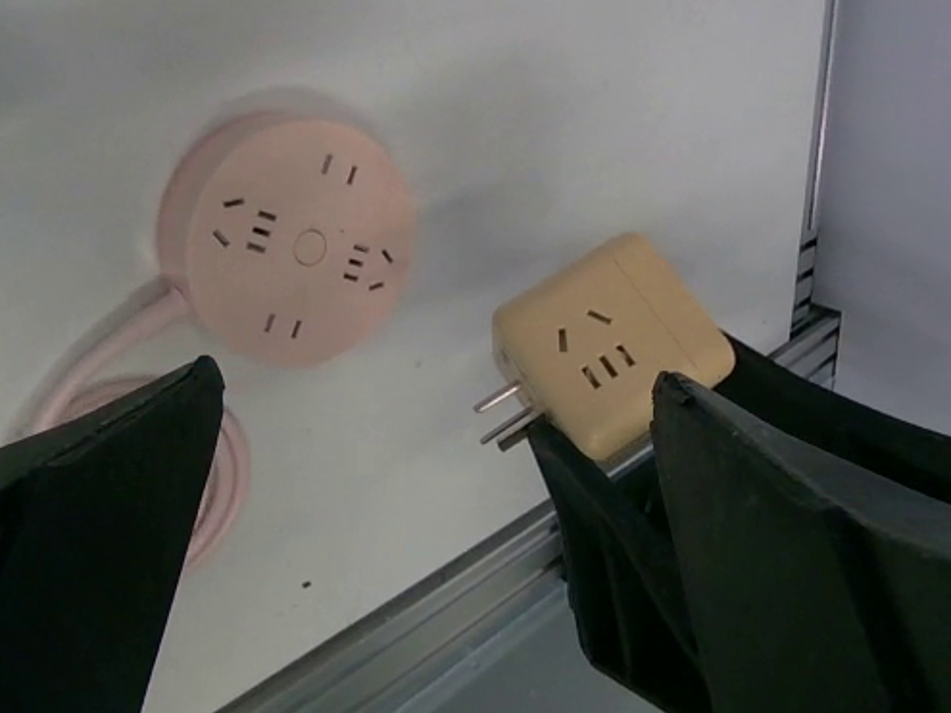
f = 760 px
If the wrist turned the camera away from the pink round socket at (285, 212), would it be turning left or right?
right

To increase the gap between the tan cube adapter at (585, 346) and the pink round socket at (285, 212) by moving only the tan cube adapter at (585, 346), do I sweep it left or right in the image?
right

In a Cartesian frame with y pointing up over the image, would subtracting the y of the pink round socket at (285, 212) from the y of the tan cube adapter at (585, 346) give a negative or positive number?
negative

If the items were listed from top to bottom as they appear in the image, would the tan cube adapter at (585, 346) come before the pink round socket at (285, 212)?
no

